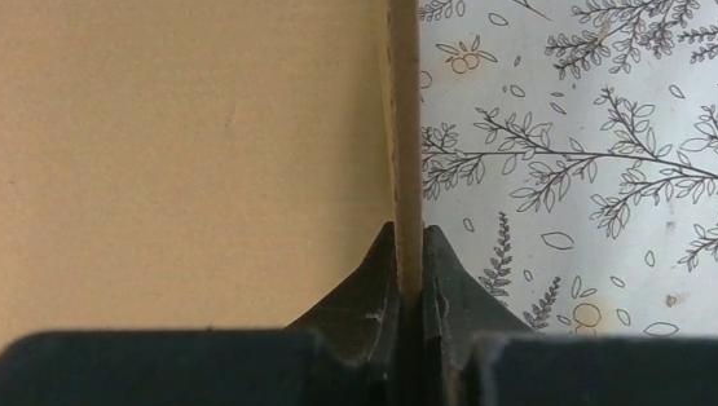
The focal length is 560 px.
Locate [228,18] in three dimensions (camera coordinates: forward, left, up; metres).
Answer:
(0.140, 0.032, 0.046)

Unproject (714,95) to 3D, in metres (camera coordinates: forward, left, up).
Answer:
(0.164, -0.112, 0.034)

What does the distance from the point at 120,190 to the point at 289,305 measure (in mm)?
58

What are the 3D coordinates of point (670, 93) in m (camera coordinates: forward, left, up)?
(0.166, -0.099, 0.035)

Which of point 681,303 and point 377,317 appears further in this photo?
point 681,303

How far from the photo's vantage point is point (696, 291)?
17.4cm

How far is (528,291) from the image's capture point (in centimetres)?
18.4

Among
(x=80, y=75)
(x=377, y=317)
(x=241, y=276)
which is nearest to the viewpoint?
(x=377, y=317)

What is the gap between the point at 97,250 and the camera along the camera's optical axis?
173 millimetres

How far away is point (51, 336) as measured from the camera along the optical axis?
0.037 m

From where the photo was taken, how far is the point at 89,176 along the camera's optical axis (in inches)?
6.44

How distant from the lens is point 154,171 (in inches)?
6.30

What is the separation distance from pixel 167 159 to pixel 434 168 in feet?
0.266

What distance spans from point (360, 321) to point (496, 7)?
0.417 ft

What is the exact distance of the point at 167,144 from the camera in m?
0.156

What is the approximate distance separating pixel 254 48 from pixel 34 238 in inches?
3.54

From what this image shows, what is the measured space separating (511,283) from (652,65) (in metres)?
0.084

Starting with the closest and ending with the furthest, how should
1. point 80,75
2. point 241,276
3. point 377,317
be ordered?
point 377,317
point 80,75
point 241,276

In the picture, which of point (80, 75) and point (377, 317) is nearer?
point (377, 317)

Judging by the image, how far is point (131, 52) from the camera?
147 millimetres

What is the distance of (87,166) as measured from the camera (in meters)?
0.162

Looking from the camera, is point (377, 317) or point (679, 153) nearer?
point (377, 317)
